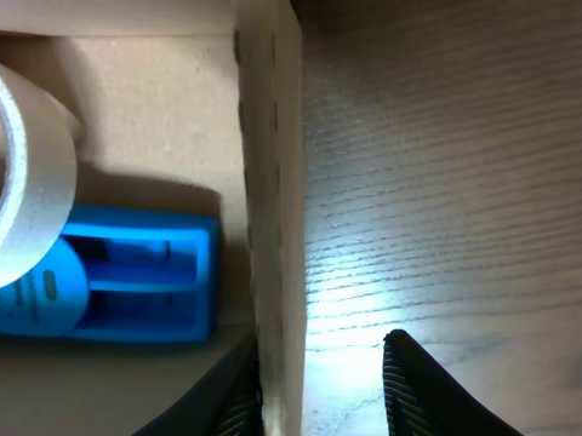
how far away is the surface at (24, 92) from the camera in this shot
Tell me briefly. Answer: Close to 5.4in.
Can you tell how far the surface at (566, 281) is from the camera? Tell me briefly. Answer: Maybe 6.8in.
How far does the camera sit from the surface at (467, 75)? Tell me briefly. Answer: Roughly 5.8in from the viewpoint.
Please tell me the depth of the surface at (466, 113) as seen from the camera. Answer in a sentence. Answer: Its depth is about 6.0in.
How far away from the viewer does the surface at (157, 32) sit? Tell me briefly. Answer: About 5.8in from the camera.
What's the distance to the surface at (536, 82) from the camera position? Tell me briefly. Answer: About 5.7in.
